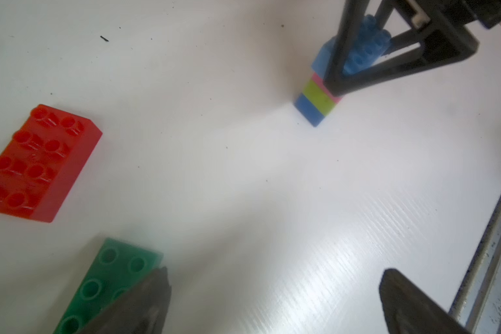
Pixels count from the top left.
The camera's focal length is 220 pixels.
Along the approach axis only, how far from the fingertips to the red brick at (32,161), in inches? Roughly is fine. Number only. 2
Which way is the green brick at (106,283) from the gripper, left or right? left
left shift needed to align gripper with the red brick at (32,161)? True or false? True
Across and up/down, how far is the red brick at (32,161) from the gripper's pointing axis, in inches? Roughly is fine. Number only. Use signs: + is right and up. [-6, 1]
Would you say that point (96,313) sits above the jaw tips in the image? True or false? False
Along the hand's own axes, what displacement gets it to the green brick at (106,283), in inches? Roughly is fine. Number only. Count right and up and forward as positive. [-4, -1, 1]
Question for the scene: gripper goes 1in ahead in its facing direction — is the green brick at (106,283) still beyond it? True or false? False
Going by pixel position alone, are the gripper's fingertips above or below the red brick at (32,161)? Below
